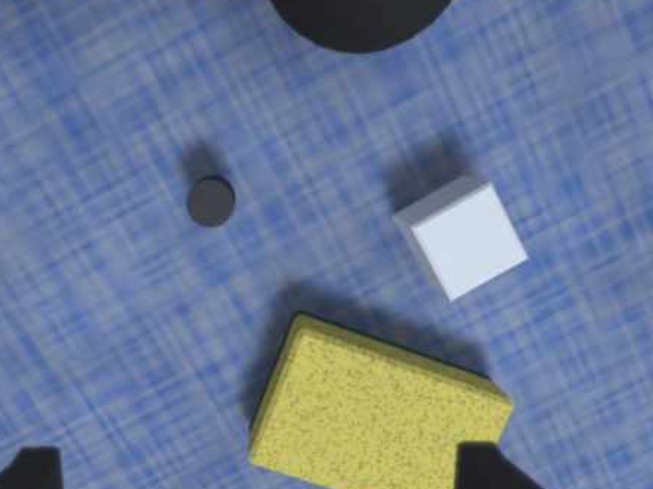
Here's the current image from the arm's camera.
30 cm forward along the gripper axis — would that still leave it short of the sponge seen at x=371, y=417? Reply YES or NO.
NO
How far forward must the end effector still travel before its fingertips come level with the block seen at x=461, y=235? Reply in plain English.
The gripper's remaining advance to be level with the block seen at x=461, y=235 is 12.4 cm.
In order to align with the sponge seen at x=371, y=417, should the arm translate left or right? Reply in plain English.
The sponge seen at x=371, y=417 is positioned to the gripper's right.
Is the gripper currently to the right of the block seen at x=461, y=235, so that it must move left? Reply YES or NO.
NO
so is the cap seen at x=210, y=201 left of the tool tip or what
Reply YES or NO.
YES
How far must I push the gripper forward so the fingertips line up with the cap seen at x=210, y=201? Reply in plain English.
For the fingertips to be even with the cap seen at x=210, y=201, the arm must advance 13.3 cm.
